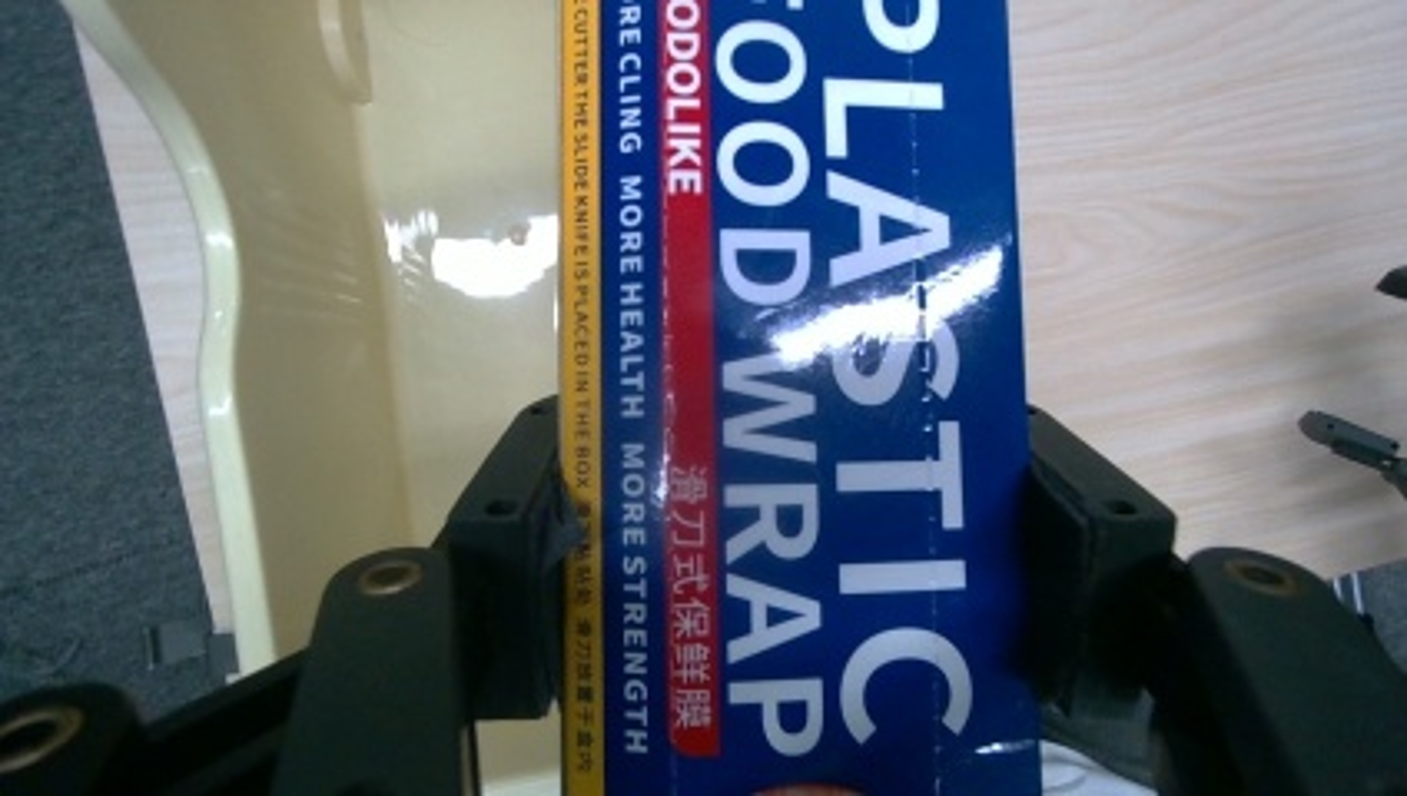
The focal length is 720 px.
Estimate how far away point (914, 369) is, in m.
0.085
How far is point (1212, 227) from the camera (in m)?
0.440
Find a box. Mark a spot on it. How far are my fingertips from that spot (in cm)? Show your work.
Where the fingertips would meet: at (765, 446), depth ≈ 11.4 cm
Box: at (794, 389), depth ≈ 8.4 cm
Forward = object depth - fingertip depth = 8.4 - 11.4 = -3.0 cm
Right of the fingertips ≈ 0.1 cm
Down from the fingertips ≈ -0.8 cm
Total distance = √(forward² + right² + down²) = √((-3.0)² + 0.1² + (-0.8)²) = 3.1 cm
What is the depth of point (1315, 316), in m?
0.460
